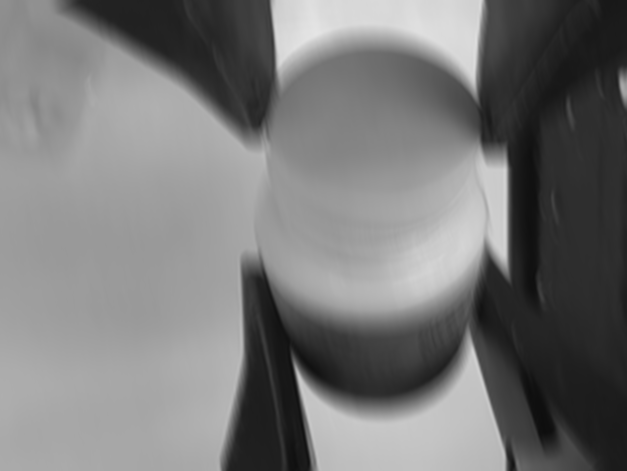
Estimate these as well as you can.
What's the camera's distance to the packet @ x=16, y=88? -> 37.0 centimetres
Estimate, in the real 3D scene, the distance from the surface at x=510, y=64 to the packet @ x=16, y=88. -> 30.8 centimetres
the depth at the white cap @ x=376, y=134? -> 13.6 centimetres
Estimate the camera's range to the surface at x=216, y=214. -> 40.5 centimetres
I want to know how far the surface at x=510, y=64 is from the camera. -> 11.4 centimetres
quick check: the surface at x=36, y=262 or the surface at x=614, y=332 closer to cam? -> the surface at x=36, y=262
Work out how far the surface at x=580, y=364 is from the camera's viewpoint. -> 16.9 centimetres
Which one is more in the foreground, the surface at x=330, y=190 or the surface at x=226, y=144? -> the surface at x=330, y=190
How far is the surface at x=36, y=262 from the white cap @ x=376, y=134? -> 29.6 centimetres
